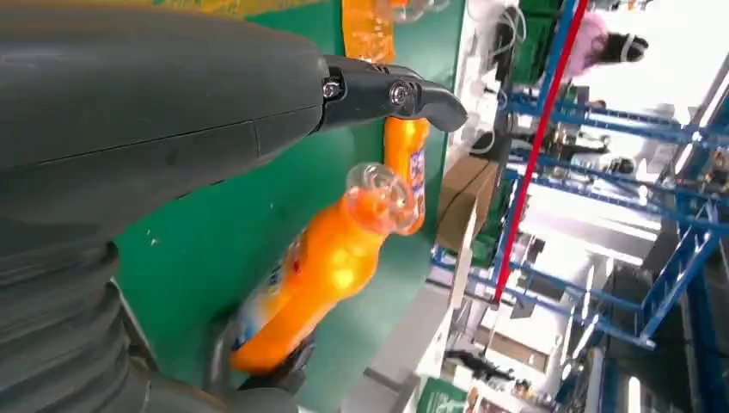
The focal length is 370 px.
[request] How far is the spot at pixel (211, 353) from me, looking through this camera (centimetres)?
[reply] 41.0 centimetres
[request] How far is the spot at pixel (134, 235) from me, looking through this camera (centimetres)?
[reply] 29.5 centimetres
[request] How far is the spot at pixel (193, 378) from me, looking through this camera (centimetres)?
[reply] 41.2 centimetres
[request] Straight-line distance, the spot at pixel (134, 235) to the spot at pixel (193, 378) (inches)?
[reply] 8.1 inches
